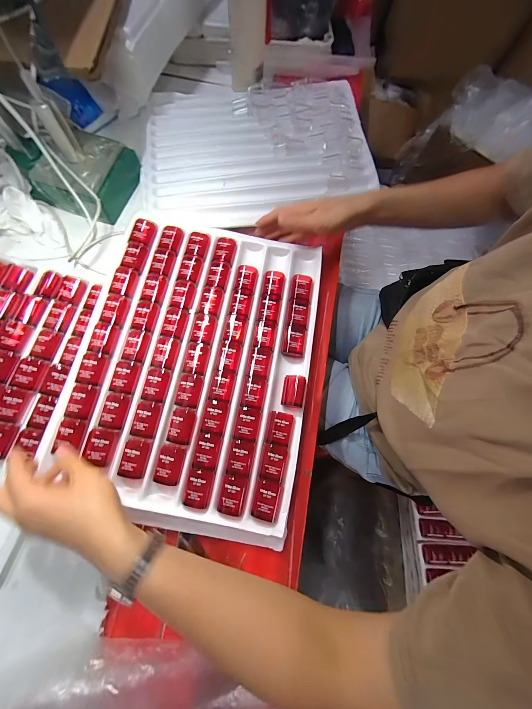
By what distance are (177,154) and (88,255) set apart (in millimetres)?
236

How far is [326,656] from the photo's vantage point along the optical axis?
172 mm

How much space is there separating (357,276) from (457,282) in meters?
0.45

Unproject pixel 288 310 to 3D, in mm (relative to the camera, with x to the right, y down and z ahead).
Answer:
(31, -64, 367)

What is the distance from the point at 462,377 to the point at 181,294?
328mm

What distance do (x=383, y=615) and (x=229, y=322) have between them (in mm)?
320

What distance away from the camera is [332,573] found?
2.350 ft

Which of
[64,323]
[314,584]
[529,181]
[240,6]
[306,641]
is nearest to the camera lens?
[306,641]

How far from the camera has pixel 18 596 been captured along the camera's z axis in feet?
0.98

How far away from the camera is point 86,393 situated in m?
0.30

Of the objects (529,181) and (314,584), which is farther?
(314,584)

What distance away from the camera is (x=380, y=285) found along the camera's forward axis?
680 mm

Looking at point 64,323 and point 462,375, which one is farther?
point 64,323

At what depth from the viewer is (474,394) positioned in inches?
8.02

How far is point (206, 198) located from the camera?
41.9cm

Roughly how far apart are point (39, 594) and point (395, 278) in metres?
0.89

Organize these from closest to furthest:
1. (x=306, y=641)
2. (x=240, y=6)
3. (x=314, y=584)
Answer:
(x=306, y=641), (x=240, y=6), (x=314, y=584)

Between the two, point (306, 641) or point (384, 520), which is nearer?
point (306, 641)

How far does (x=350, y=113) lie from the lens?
473 millimetres

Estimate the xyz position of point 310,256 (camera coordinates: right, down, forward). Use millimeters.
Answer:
(68, -153, 397)

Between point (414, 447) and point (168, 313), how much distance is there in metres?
0.33

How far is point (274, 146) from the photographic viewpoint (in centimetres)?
44.1

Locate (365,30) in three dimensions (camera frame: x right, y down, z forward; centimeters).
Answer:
(22.2, -73.3, 57.9)
